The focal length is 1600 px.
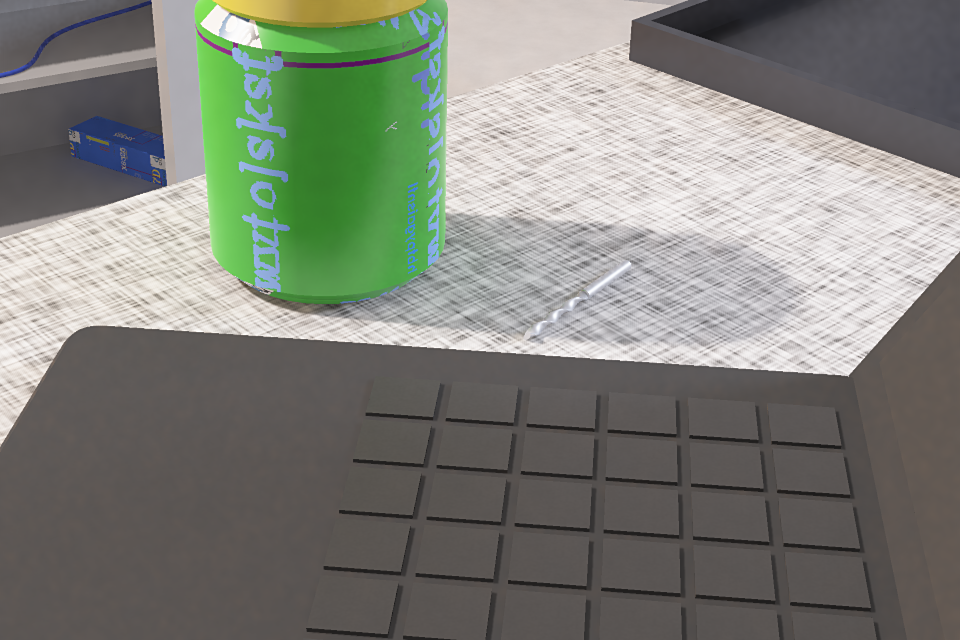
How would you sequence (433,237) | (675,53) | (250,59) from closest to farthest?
(250,59) → (433,237) → (675,53)

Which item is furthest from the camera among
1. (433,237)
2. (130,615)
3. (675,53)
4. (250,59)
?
(675,53)

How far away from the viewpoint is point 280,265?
43.4cm

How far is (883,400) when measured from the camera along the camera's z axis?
0.375 m

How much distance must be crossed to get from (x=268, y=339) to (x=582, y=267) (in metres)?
0.106

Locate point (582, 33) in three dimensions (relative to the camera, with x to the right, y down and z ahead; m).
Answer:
(0.208, -0.580, 3.231)

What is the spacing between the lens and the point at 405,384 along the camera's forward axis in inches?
15.24

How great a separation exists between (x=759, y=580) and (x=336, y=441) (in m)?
0.102

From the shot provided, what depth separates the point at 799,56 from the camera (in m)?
0.611

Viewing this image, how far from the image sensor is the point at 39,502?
34.5cm

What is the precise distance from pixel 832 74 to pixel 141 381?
1.041 ft

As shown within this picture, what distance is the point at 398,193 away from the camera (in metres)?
0.430

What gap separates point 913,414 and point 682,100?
0.803 feet

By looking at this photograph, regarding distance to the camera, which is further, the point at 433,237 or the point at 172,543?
the point at 433,237

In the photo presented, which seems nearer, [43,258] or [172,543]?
[172,543]

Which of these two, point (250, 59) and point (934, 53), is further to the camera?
point (934, 53)

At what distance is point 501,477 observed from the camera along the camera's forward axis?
355mm

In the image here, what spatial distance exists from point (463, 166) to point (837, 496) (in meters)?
0.212

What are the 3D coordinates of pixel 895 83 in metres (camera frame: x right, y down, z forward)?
(0.154, -0.087, 0.590)

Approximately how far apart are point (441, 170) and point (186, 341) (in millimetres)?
90

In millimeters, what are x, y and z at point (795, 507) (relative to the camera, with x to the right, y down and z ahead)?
(69, 41, 348)

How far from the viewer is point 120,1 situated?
181.3 centimetres

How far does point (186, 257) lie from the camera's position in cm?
46.7
